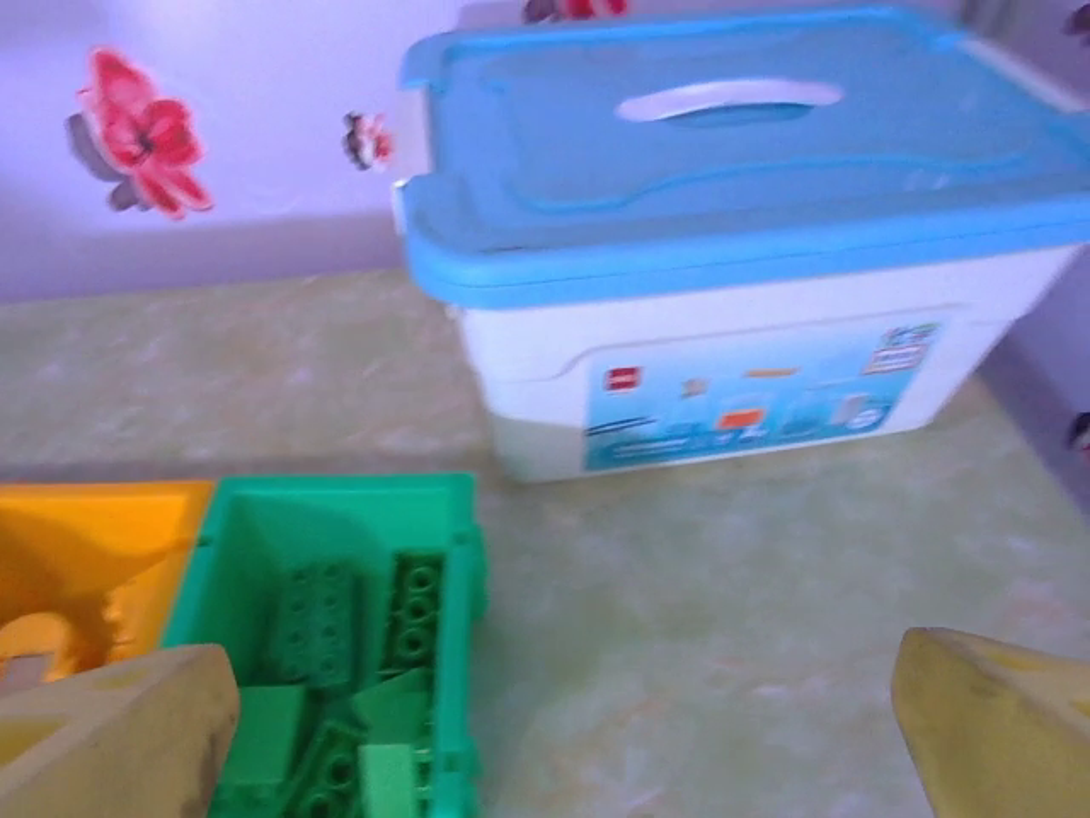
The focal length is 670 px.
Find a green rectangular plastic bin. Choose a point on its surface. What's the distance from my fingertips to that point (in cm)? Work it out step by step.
Where the fingertips would meet: at (562, 670), depth ≈ 9.3 cm
Green rectangular plastic bin: at (358, 544), depth ≈ 32.6 cm
Forward = object depth - fingertip depth = 32.6 - 9.3 = 23.3 cm
Right of the fingertips ≈ -9.6 cm
Down from the fingertips ≈ 3.0 cm
Distance = √(forward² + right² + down²) = √(23.3² + (-9.6)² + 3.0²) = 25.4 cm
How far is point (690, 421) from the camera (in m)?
0.359
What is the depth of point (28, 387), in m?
0.460
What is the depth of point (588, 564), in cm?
36.4
